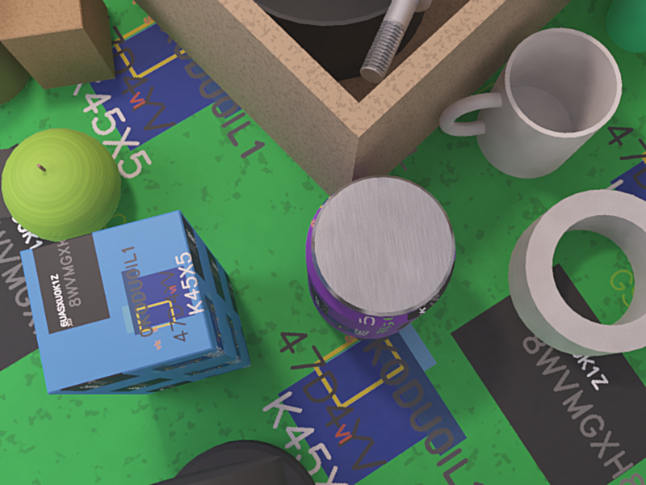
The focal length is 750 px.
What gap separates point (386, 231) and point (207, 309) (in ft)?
0.388

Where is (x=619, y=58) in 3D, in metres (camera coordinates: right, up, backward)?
(0.234, 0.145, -0.591)

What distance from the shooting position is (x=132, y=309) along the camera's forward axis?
346mm

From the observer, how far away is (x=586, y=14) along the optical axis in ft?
1.962

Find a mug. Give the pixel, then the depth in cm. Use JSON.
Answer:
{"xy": [550, 95], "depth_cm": 58.0}

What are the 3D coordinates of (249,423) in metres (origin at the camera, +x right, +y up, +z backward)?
(-0.052, -0.129, -0.534)

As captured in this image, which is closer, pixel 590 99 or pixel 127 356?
pixel 127 356

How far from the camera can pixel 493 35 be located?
467 mm

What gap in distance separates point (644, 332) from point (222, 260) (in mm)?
298

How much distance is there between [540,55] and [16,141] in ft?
1.292

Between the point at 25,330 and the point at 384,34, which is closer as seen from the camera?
the point at 384,34

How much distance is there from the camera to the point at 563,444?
1.746ft

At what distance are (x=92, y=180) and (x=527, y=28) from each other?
0.326 metres

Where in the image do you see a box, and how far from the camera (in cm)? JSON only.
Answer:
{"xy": [132, 309], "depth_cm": 34.6}

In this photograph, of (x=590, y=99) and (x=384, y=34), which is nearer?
(x=384, y=34)

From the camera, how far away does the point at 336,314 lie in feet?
1.501

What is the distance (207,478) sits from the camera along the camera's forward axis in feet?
1.192

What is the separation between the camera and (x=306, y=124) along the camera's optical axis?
0.464 m

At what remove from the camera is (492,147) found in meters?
0.552

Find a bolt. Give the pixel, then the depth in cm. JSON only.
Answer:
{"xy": [390, 38], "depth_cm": 45.9}
